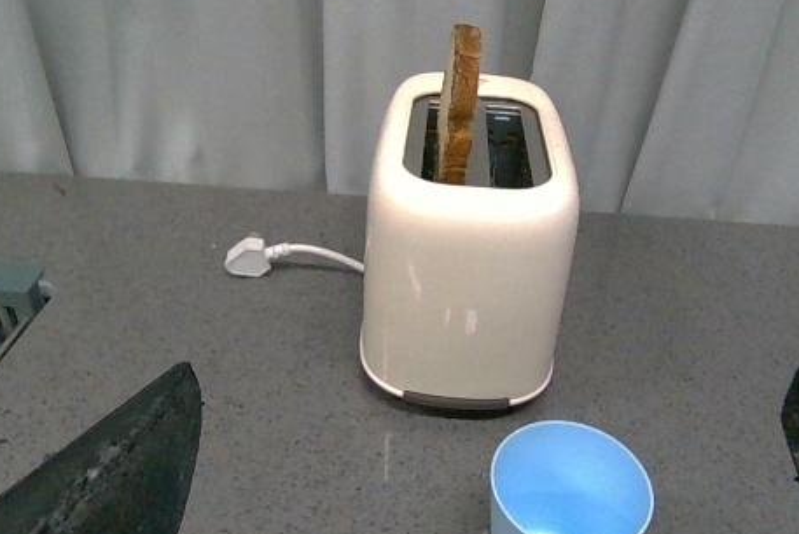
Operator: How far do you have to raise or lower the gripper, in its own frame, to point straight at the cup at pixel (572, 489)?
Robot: 9.1 inches down
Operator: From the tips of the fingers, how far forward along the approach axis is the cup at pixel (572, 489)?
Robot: ~7.5 inches
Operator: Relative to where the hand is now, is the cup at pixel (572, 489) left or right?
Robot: right
